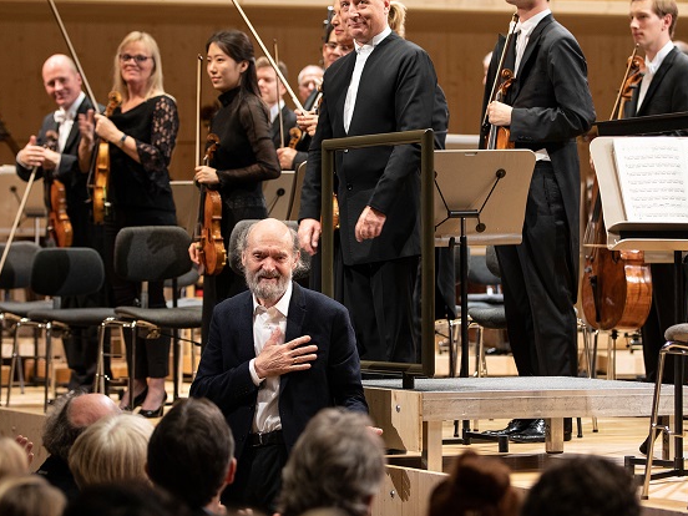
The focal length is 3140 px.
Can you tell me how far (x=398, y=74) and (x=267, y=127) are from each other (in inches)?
102

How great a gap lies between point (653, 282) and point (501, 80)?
1.33 m

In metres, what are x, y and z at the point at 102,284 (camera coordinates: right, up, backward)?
(-1.21, -0.13, -15.73)

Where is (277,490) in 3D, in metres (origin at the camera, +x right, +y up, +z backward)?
(-0.21, -0.74, -9.92)

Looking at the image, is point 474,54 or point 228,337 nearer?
point 228,337

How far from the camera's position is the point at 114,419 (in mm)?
7225

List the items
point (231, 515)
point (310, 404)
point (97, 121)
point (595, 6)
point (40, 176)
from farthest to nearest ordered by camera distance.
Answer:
point (595, 6), point (40, 176), point (97, 121), point (310, 404), point (231, 515)

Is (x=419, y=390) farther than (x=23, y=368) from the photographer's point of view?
No

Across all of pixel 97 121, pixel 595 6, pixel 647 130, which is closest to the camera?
pixel 647 130

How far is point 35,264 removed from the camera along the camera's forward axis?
1521cm

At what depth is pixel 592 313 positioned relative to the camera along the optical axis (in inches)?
494

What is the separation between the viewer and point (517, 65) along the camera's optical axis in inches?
490

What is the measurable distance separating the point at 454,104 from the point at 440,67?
454mm

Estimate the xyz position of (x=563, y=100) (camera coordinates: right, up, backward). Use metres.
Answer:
(0.85, 0.61, -12.13)

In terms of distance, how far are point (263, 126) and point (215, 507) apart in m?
6.69

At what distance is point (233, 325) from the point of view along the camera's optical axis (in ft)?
33.4

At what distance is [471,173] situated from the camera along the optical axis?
11522 mm

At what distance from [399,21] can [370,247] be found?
8.64 ft

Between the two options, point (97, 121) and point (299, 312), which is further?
point (97, 121)

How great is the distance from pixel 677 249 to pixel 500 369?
26.0 ft

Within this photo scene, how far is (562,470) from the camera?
17.1 ft

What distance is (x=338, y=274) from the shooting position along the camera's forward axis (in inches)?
443

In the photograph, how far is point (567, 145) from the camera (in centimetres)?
1252
